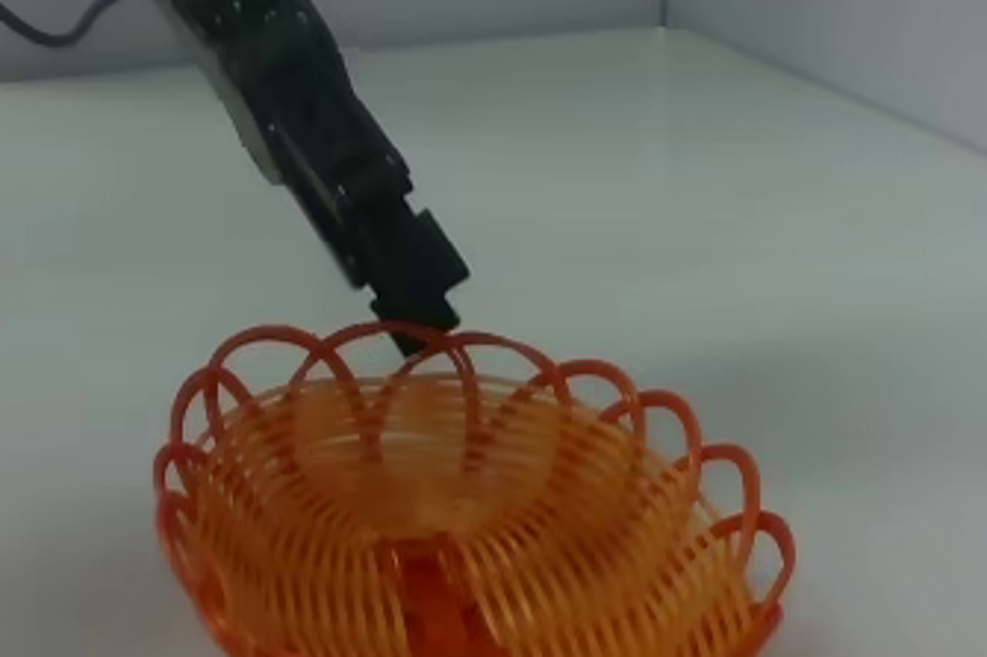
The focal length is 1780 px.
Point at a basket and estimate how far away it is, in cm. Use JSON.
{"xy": [464, 567], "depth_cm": 41.4}
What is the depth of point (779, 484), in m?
0.47
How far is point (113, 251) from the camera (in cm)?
62.8
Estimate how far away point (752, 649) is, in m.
0.33
